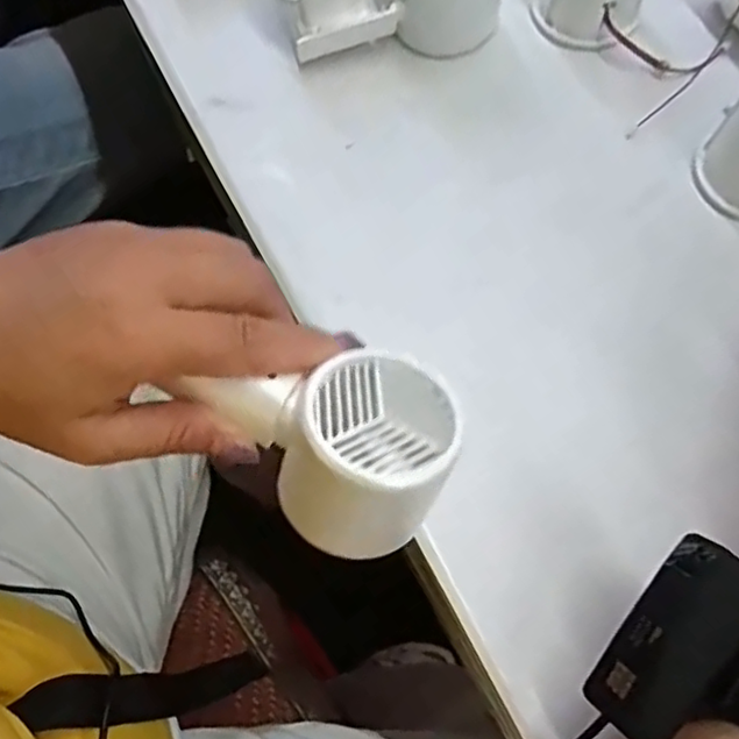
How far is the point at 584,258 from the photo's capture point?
38.4 centimetres

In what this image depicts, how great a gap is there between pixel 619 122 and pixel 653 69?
4.1 centimetres

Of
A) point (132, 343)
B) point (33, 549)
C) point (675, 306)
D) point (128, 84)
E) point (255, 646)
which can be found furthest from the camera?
point (128, 84)

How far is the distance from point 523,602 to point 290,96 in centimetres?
28.7

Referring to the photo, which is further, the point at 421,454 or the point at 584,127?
the point at 584,127

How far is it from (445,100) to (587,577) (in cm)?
25.7

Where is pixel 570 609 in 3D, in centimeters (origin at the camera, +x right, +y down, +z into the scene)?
(8.5, 10.4, 30.6)

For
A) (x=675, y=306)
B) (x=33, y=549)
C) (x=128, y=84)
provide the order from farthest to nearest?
(x=128, y=84), (x=33, y=549), (x=675, y=306)

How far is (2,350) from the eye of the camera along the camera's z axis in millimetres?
217

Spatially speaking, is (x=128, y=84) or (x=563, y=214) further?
(x=128, y=84)

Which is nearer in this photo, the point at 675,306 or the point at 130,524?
the point at 675,306

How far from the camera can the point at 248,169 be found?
395 millimetres

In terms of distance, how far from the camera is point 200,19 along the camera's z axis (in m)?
0.428

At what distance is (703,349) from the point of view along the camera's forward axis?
0.368 metres

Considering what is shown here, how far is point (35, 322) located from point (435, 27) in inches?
11.60

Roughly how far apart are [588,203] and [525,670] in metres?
0.234

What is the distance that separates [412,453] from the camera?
0.237 metres

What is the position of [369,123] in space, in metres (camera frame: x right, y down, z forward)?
(-0.002, -0.126, 0.404)

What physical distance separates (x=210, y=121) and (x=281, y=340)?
0.208m

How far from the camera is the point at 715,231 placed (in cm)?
39.0

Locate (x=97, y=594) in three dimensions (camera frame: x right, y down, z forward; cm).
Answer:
(-19.8, 16.3, 48.6)

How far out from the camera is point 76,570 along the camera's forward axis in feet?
1.587

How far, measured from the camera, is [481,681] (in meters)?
0.297
